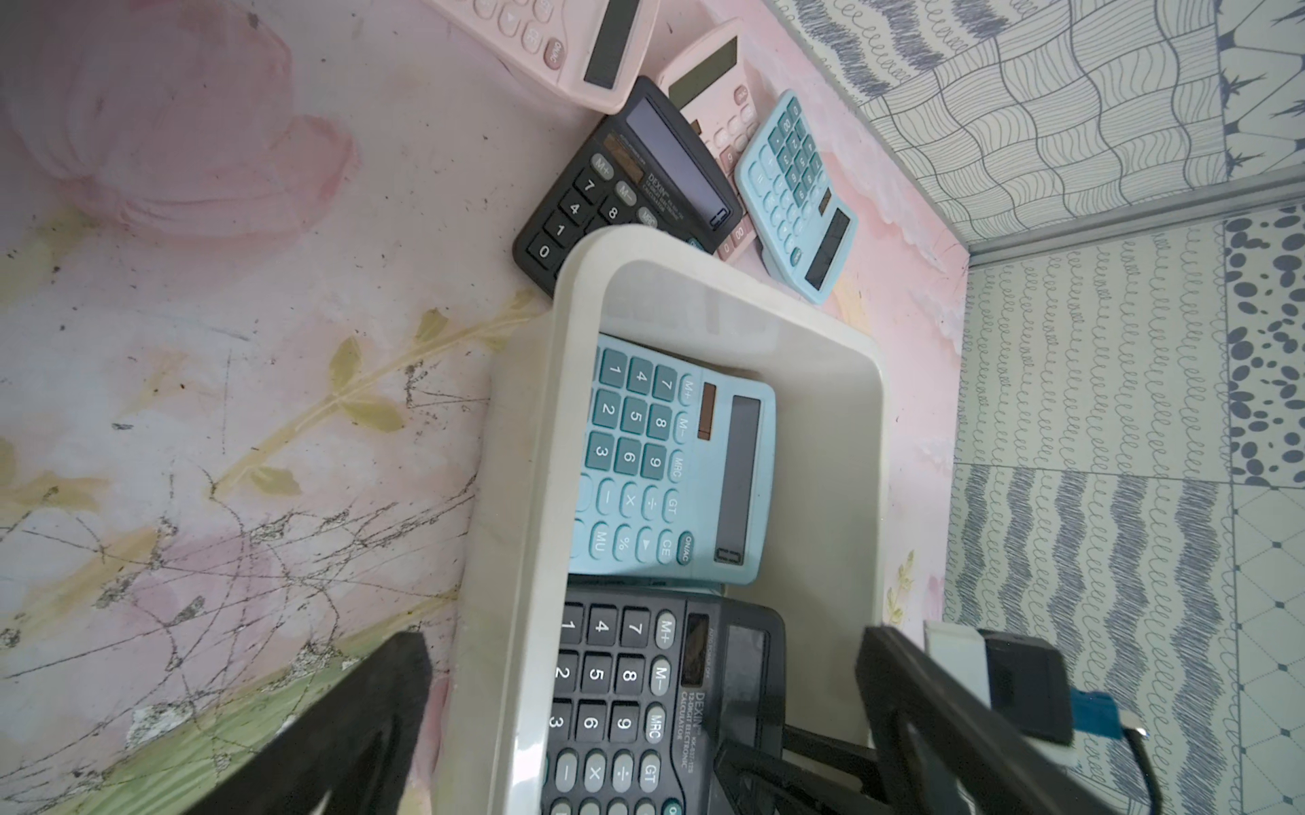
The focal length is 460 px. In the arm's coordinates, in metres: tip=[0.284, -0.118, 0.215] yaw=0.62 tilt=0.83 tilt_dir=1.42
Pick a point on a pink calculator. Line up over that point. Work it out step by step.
Pink calculator: at (578, 43)
Going straight down, the gripper lands at: (539, 593)
Error right in the image ≈ 0.069 m
Error up in the image ≈ 0.274 m
Image right, in the arm's axes = (cos(yaw), sin(yaw)) = (cos(0.62), sin(0.62)) = (0.814, 0.581)
Image up, in the arm's axes = (-sin(yaw), cos(yaw)) = (-0.581, 0.814)
Move = error right × image right + error up × image up = 0.069 × (0.814, 0.581) + 0.274 × (-0.581, 0.814) = (-0.103, 0.263) m
Target = tip + move = (0.284, -0.118) + (-0.103, 0.263) = (0.181, 0.145) m
Length of the move = √((-0.103)² + 0.263²) = 0.282 m
Already lined up (within 0.02 m)? 0.282 ≥ 0.02, so no
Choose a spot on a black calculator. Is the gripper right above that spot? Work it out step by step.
Black calculator: at (641, 174)
Going straight down, the gripper lands at: (539, 593)
Error right in the image ≈ 0.121 m
Error up in the image ≈ 0.213 m
Image right, in the arm's axes = (cos(yaw), sin(yaw)) = (cos(0.62), sin(0.62)) = (0.814, 0.581)
Image up, in the arm's axes = (-sin(yaw), cos(yaw)) = (-0.581, 0.814)
Move = error right × image right + error up × image up = 0.121 × (0.814, 0.581) + 0.213 × (-0.581, 0.814) = (-0.025, 0.244) m
Target = tip + move = (0.284, -0.118) + (-0.025, 0.244) = (0.259, 0.126) m
Length of the move = √((-0.025)² + 0.244²) = 0.245 m
Lined up (within 0.02 m)? 0.245 ≥ 0.02, so no
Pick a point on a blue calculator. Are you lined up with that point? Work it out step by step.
Blue calculator: at (677, 471)
Going straight down, the gripper lands at: (539, 593)
Error right in the image ≈ 0.120 m
Error up in the image ≈ 0.026 m
Image right, in the arm's axes = (cos(yaw), sin(yaw)) = (cos(0.62), sin(0.62)) = (0.814, 0.581)
Image up, in the arm's axes = (-sin(yaw), cos(yaw)) = (-0.581, 0.814)
Move = error right × image right + error up × image up = 0.120 × (0.814, 0.581) + 0.026 × (-0.581, 0.814) = (0.083, 0.091) m
Target = tip + move = (0.284, -0.118) + (0.083, 0.091) = (0.367, -0.027) m
Length of the move = √(0.083² + 0.091²) = 0.123 m
Lined up (within 0.02 m)? 0.123 ≥ 0.02, so no
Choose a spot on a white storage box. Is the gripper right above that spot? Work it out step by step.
White storage box: at (646, 290)
Going straight down, the gripper lands at: (539, 593)
Error right in the image ≈ 0.055 m
Error up in the image ≈ 0.101 m
Image right, in the arm's axes = (cos(yaw), sin(yaw)) = (cos(0.62), sin(0.62)) = (0.814, 0.581)
Image up, in the arm's axes = (-sin(yaw), cos(yaw)) = (-0.581, 0.814)
Move = error right × image right + error up × image up = 0.055 × (0.814, 0.581) + 0.101 × (-0.581, 0.814) = (-0.014, 0.114) m
Target = tip + move = (0.284, -0.118) + (-0.014, 0.114) = (0.270, -0.004) m
Length of the move = √((-0.014)² + 0.114²) = 0.115 m
Lined up (within 0.02 m)? 0.115 ≥ 0.02, so no
